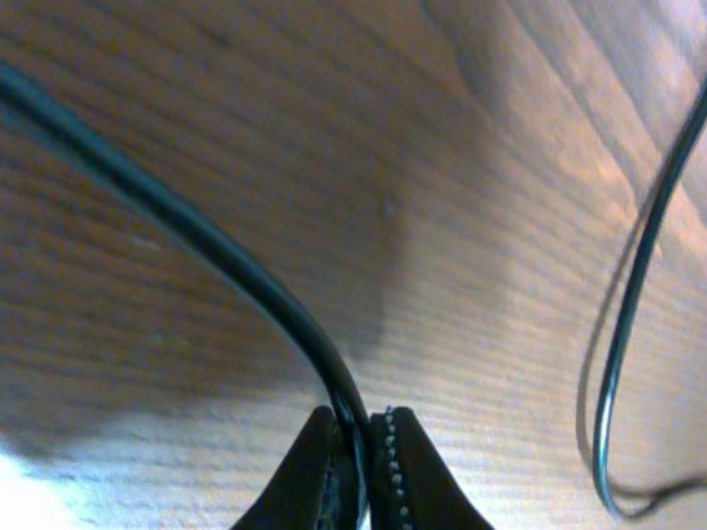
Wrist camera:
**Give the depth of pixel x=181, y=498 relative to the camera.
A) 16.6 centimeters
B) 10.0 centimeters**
B) 10.0 centimeters

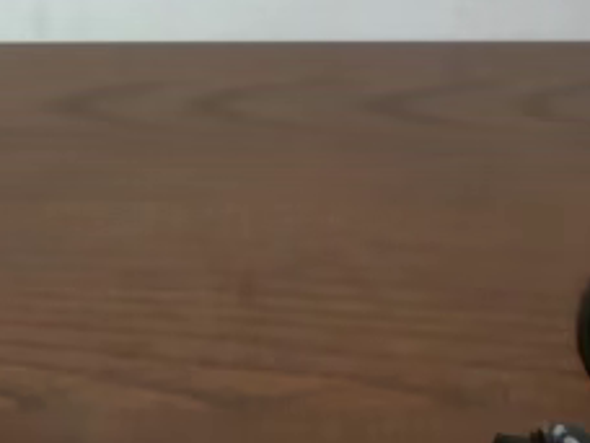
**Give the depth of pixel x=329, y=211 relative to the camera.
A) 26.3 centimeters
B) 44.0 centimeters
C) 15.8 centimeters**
B) 44.0 centimeters

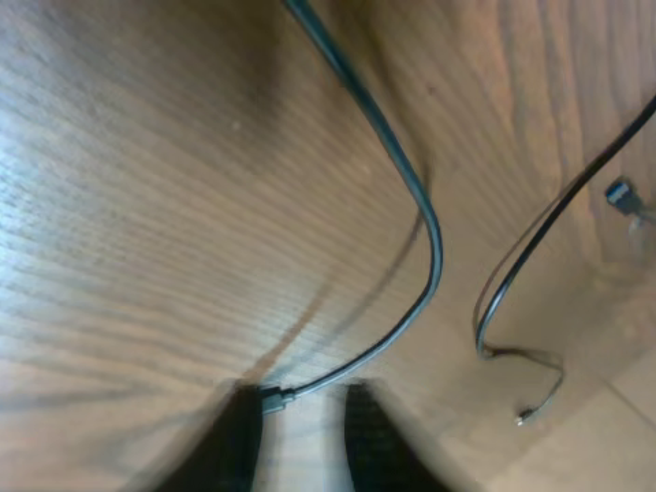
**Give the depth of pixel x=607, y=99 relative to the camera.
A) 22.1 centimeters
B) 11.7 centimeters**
A) 22.1 centimeters

